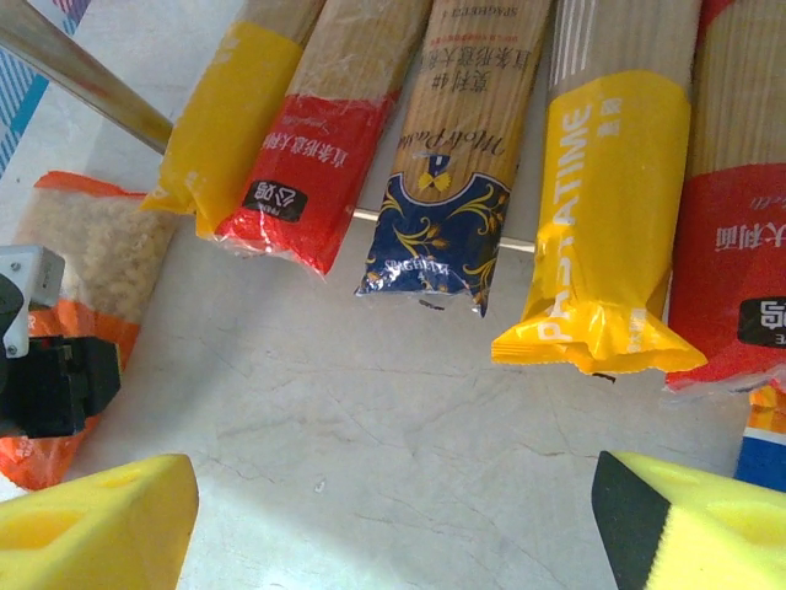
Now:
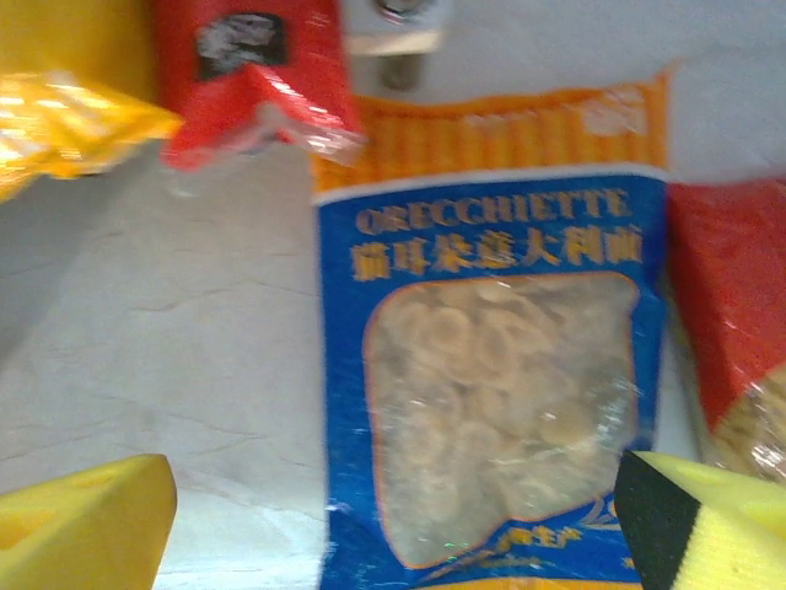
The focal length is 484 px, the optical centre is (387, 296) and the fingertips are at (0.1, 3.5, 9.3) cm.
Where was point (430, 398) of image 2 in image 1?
out of view
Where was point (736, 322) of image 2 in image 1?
out of view
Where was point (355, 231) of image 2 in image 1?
out of view
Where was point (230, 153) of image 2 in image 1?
[720, 387]
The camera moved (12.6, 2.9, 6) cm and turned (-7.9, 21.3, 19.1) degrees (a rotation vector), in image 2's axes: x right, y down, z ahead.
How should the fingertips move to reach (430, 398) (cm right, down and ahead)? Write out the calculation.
Same point in image 1: out of view, so can't triangulate
Depth by eye ≈ 22.3 cm
Right of the camera = (x - centre x) × depth / focal length = (430 - 387) × 22.3 / 484 = 2.0 cm
Down from the camera = (y - centre y) × depth / focal length = (398 - 296) × 22.3 / 484 = 4.7 cm
From the fingertips = (right, down, depth) - fingertips = (2.0, 4.7, 22.3) - (0.1, 3.5, 9.3) = (1.9, 1.2, 13.0) cm
Would closing now pinch that exact spot? no
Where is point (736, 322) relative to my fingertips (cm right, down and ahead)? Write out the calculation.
Same point in image 1: out of view, so can't triangulate
Depth by eye ≈ 21.5 cm
Right of the camera ≈ 15.7 cm
Down from the camera ≈ 1.2 cm
From the fingertips = (right, down, depth) - fingertips = (15.7, 1.2, 21.5) - (0.1, 3.5, 9.3) = (15.6, -2.3, 12.2) cm
Would closing now pinch that exact spot? no
